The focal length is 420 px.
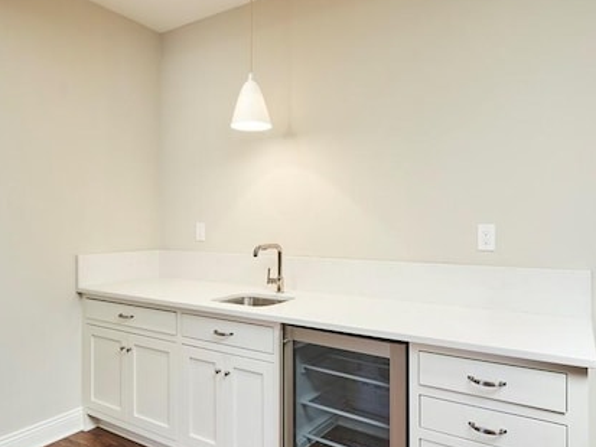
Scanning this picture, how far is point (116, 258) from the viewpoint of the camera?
282 centimetres

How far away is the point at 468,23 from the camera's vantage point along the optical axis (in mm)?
1922

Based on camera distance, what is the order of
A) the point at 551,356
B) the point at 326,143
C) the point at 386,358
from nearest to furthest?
the point at 551,356, the point at 386,358, the point at 326,143

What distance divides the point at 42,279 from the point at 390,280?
6.37 ft

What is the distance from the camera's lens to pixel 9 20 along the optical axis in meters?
2.31

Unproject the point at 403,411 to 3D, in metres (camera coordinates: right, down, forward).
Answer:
(0.39, 0.69, 1.53)

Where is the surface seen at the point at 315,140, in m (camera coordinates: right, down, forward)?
(0.10, -0.48, 2.41)

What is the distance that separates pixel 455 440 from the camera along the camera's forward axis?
4.71ft

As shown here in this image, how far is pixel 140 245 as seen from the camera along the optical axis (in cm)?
301

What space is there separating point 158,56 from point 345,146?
5.64ft

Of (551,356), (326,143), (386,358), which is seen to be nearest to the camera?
(551,356)

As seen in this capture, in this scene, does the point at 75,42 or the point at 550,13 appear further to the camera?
the point at 75,42

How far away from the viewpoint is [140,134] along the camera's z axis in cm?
302

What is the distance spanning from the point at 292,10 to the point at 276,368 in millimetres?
1989

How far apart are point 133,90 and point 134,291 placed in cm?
143

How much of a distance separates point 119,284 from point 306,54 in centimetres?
183

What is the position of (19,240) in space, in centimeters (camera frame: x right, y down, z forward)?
(-150, 9, 237)

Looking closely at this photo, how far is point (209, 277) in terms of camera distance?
2848mm

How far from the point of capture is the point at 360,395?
5.80ft

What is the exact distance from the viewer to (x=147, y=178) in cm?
307

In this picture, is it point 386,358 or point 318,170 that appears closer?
point 386,358

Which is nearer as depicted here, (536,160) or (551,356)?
(551,356)

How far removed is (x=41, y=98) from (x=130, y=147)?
611 mm
